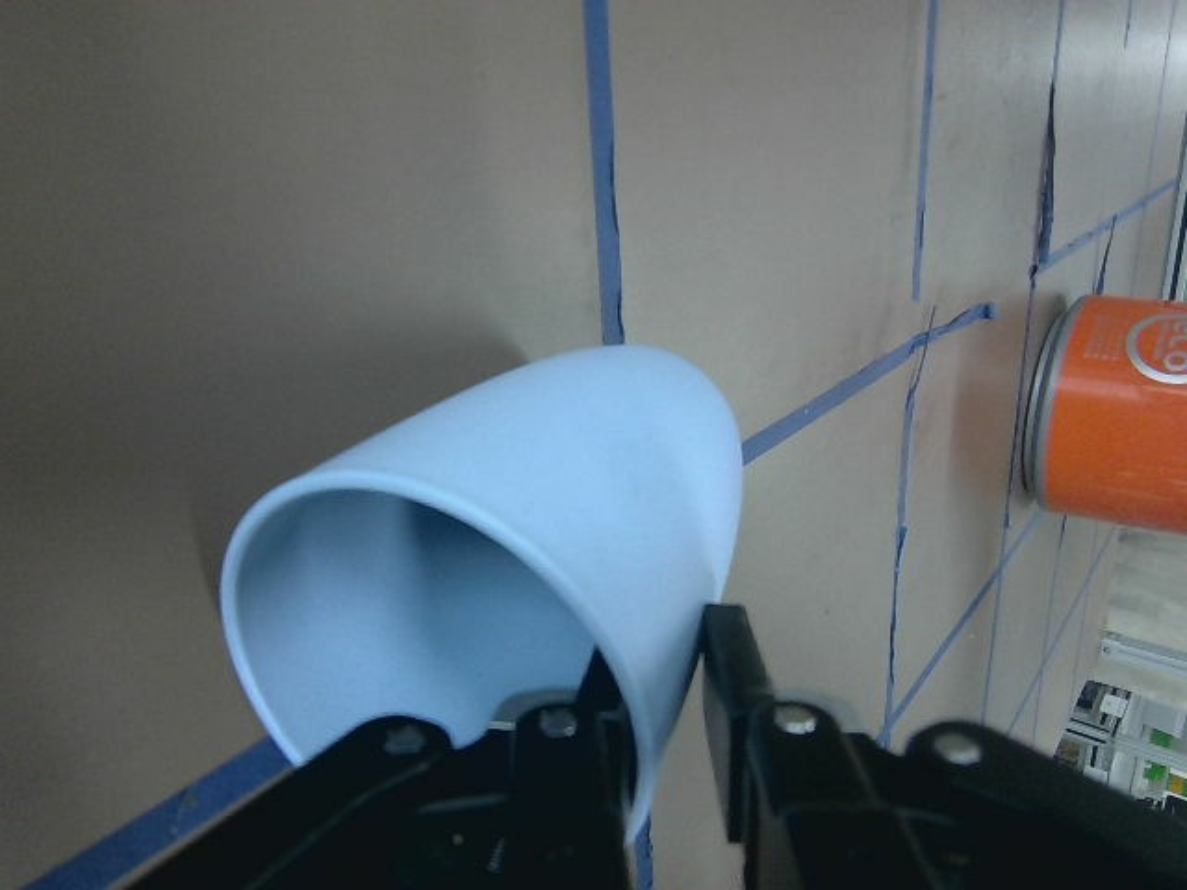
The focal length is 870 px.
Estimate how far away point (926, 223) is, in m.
0.43
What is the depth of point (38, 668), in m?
0.14
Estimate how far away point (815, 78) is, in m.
0.31
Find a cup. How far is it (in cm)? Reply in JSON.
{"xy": [542, 520], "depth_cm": 13.0}
